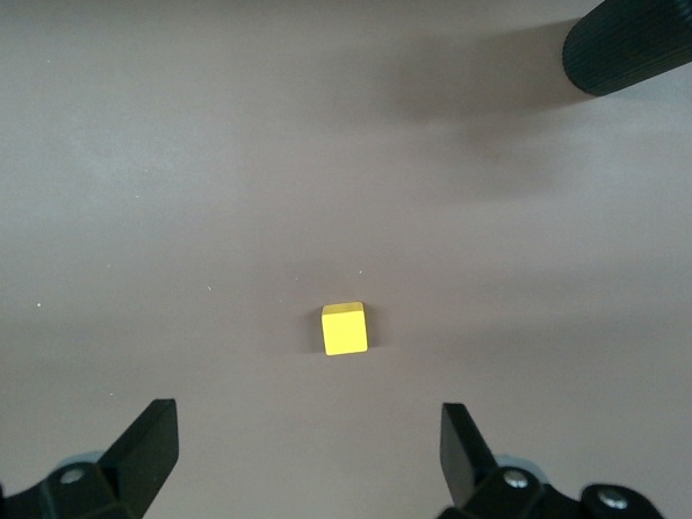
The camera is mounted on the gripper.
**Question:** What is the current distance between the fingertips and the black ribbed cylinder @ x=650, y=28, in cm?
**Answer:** 43.3 cm

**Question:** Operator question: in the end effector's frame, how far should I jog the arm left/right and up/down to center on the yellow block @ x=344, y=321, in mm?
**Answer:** 15 mm to the right, then 63 mm down

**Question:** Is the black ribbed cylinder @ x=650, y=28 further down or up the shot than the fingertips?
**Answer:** up

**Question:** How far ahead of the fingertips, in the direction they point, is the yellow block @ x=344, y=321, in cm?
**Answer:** 35.2 cm

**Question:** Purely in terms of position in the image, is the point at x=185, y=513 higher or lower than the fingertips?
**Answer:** lower

